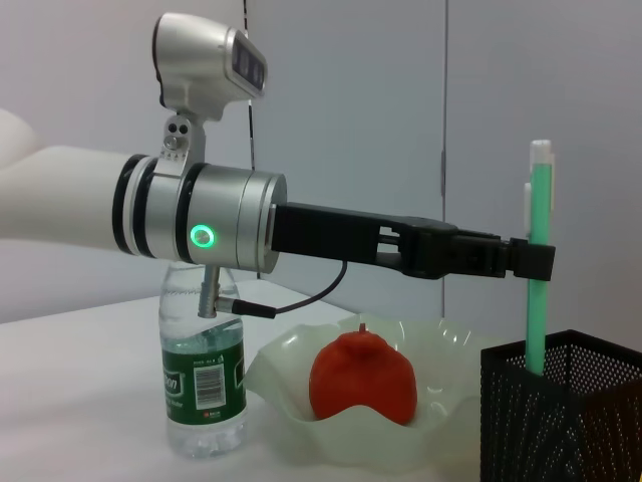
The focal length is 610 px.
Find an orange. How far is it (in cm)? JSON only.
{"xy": [362, 380], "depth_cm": 46.3}
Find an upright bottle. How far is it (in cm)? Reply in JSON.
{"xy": [203, 378], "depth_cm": 43.0}
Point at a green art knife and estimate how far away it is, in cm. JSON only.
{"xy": [542, 206], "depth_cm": 32.4}
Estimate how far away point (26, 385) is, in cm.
58.7
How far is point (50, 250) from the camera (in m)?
0.817
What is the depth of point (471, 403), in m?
0.387
